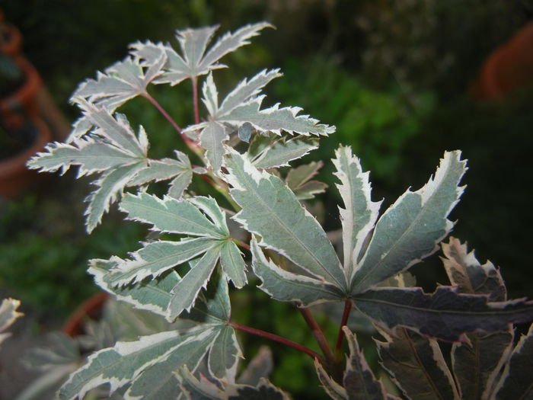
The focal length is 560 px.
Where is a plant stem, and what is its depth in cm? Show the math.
Pixel: (276, 339)
Edge pixels: (229, 321), (323, 359)
Span in the image = sqrt((323 - 229)^2 + (359 - 321)^2) = 101 px
Real span ≈ 3.5 cm
Depth = focal length * real span / span in the image = 560 * 3.5 / 101 = 19.4 cm
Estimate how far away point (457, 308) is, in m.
0.169
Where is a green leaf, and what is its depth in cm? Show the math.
Pixel: (477, 346)
Edge pixels: (465, 245), (485, 398)
Span in the image = sqrt((485 - 465)^2 + (398 - 245)^2) = 154 px
Real span ≈ 5.2 cm
Depth = focal length * real span / span in the image = 560 * 5.2 / 154 = 18.9 cm
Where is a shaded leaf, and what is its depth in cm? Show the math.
Pixel: (411, 225)
Edge pixels: (355, 292), (464, 161)
Span in the image = sqrt((464 - 355)^2 + (292 - 161)^2) = 170 px
Real span ≈ 5.4 cm
Depth = focal length * real span / span in the image = 560 * 5.4 / 170 = 17.8 cm
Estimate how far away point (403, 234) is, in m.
0.178
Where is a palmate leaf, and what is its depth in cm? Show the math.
Pixel: (247, 115)
Edge pixels: (185, 130), (333, 127)
Span in the image = sqrt((333 - 185)^2 + (130 - 127)^2) = 148 px
Real span ≈ 5.1 cm
Depth = focal length * real span / span in the image = 560 * 5.1 / 148 = 19.3 cm
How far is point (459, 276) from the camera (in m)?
0.190
